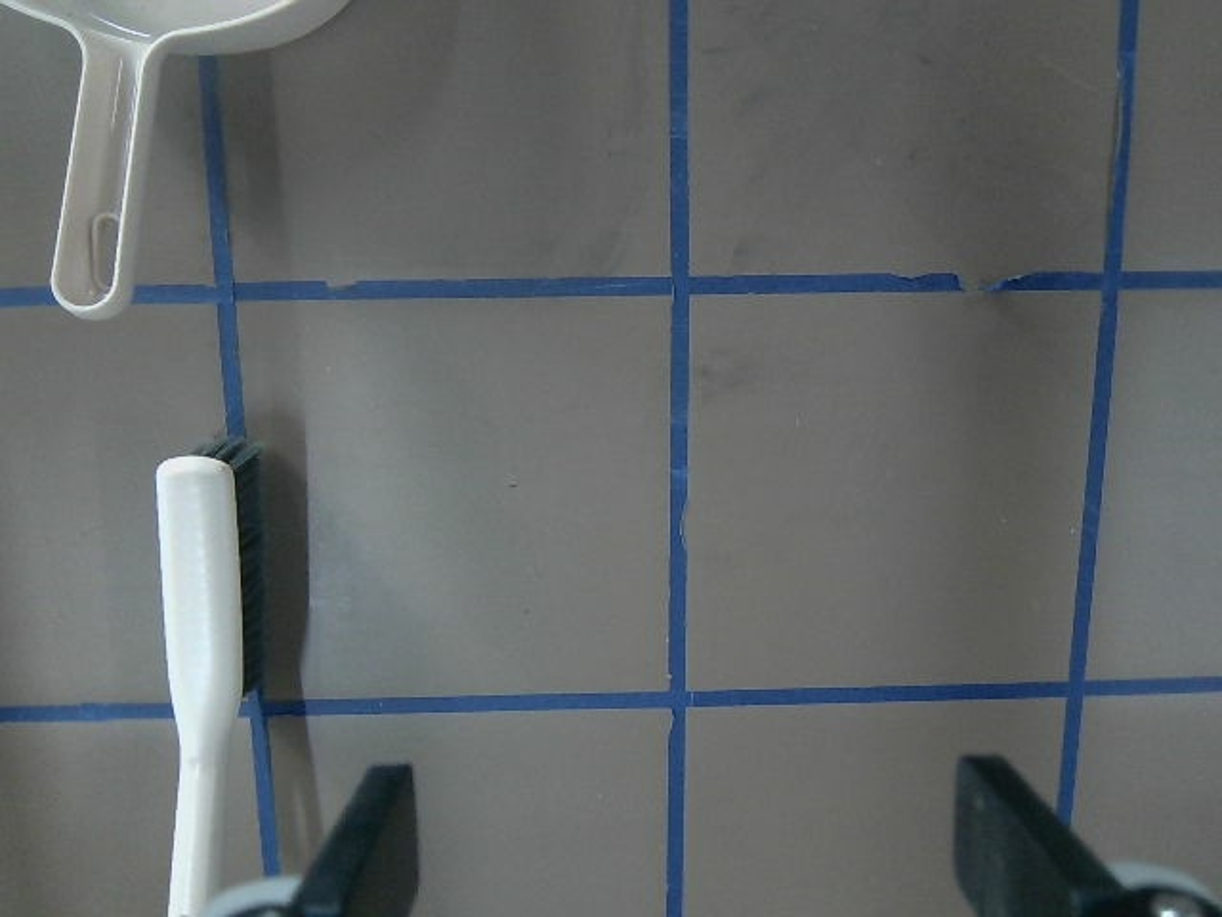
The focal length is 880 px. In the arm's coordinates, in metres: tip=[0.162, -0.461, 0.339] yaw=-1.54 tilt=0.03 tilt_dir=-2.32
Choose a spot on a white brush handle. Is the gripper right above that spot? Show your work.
White brush handle: pixel (197, 507)
Where the gripper would land: (627, 495)
Gap right in the picture ≈ -0.214 m
Gap up in the picture ≈ 0.007 m
Picture right, in the arm's axes = (cos(yaw), sin(yaw)) = (cos(-1.54), sin(-1.54)) = (0.031, -1.000)
Picture up, in the arm's axes = (-sin(yaw), cos(yaw)) = (1.000, 0.031)
Move = gap right * picture right + gap up * picture up = -0.214 * (0.031, -1.000) + 0.007 * (1.000, 0.031) = (0.000, 0.214) m
New position = tip + move = (0.162, -0.461) + (0.000, 0.214) = (0.162, -0.247) m
Length of the move = sqrt(0.000^2 + 0.214^2) = 0.214 m
Lined up (within 0.02 m)? 0.214 >= 0.02, so no
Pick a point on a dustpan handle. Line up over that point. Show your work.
Dustpan handle: pixel (104, 190)
Where the gripper would land: (627, 495)
Gap right in the picture ≈ -0.239 m
Gap up in the picture ≈ 0.156 m
Picture right, in the arm's axes = (cos(yaw), sin(yaw)) = (cos(-1.54), sin(-1.54)) = (0.031, -1.000)
Picture up, in the arm's axes = (-sin(yaw), cos(yaw)) = (1.000, 0.031)
Move = gap right * picture right + gap up * picture up = -0.239 * (0.031, -1.000) + 0.156 * (1.000, 0.031) = (0.149, 0.244) m
New position = tip + move = (0.162, -0.461) + (0.149, 0.244) = (0.311, -0.217) m
Length of the move = sqrt(0.149^2 + 0.244^2) = 0.286 m
Lined up already (within 0.02 m)? 0.286 >= 0.02, so no
